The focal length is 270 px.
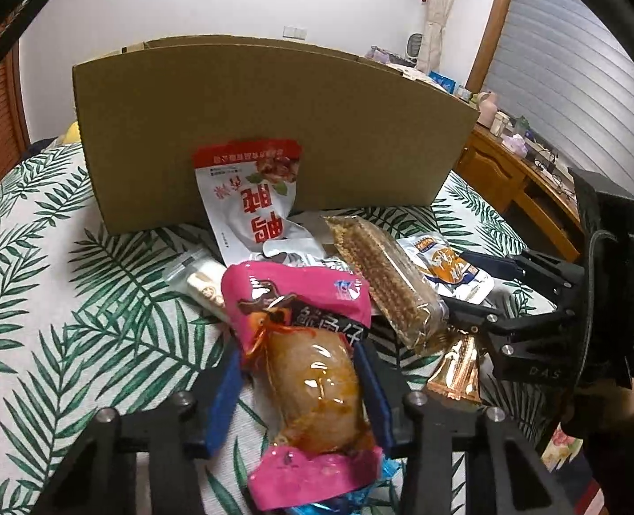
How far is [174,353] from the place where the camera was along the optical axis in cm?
11.7

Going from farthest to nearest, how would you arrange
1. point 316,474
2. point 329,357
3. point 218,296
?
1. point 218,296
2. point 329,357
3. point 316,474

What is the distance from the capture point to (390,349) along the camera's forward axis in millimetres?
151

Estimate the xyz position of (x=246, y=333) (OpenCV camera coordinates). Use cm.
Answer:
(-3.0, 3.2, 10.9)

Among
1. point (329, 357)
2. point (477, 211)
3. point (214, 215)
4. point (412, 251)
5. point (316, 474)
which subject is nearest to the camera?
point (316, 474)

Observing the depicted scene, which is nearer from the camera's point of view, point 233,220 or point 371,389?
point 371,389

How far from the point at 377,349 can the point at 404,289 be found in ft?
0.13

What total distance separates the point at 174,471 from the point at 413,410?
6.9 centimetres

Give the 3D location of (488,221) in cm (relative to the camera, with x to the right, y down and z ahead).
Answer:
(23.5, -5.3, 31.9)

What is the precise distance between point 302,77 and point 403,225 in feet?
0.53

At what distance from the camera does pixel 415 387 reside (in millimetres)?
136

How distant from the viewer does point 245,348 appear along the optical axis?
10.8cm

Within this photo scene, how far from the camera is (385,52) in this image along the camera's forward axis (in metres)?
1.61

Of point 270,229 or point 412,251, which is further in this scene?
point 412,251

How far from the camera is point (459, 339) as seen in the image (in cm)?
14.6

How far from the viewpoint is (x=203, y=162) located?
14.4 cm

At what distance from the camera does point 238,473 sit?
8.6 centimetres

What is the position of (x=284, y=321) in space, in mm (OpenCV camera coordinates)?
(-14, 27, 115)

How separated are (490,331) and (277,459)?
13.0 cm

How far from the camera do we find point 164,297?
137 millimetres

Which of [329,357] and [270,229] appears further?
[270,229]

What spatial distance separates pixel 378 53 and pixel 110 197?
226.3 centimetres
